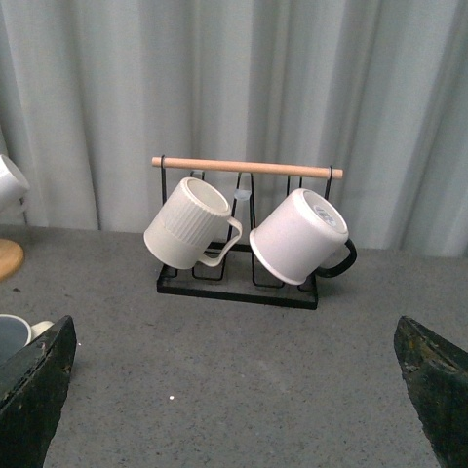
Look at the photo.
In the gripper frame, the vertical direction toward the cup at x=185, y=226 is down.
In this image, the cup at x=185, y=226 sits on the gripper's left.
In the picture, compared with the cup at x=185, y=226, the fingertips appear lower.
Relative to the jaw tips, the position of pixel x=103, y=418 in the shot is lower.
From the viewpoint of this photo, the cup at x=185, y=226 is 18.9 inches away.
